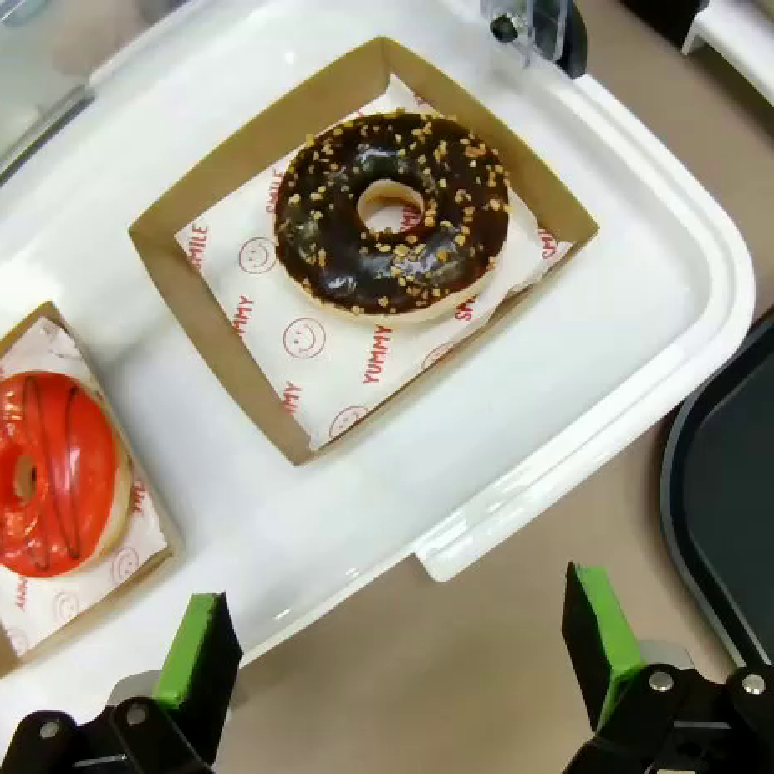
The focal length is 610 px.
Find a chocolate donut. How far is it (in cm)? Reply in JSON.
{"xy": [410, 274], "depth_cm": 21.1}
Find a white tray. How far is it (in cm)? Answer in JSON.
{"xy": [634, 325], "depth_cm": 22.5}
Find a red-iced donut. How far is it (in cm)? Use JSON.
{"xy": [42, 458], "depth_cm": 23.0}
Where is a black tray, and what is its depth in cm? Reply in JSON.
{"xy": [771, 467], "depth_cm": 21.1}
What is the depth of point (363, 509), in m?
0.240
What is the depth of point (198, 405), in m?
0.261
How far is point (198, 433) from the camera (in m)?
0.259
